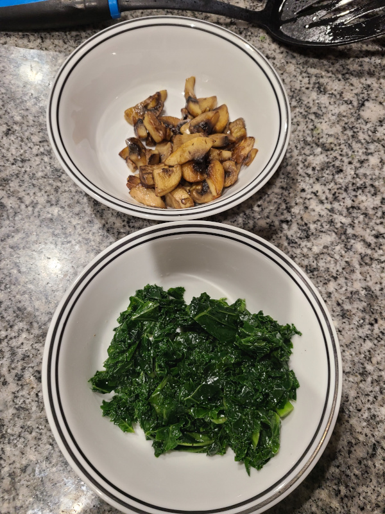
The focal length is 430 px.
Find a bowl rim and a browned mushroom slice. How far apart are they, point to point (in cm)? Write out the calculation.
Bowl rim: pixel (167, 212), depth: about 26.9 cm
Browned mushroom slice: pixel (190, 151), depth: about 29.1 cm
Gap in the image plane: about 4.6 cm
Depth gap = 29.1 - 26.9 = 2.2 cm
Straight-line distance = sqrt(gap in the image plane^2 + depth gap^2) = sqrt(4.6^2 + 2.2^2) = 5.1 cm
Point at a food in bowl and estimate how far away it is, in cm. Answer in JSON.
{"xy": [199, 375], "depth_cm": 26.5}
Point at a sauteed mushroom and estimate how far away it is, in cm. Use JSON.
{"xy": [185, 151], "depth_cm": 29.1}
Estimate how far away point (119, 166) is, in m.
0.325
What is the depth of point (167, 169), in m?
0.292
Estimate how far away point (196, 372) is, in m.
0.266
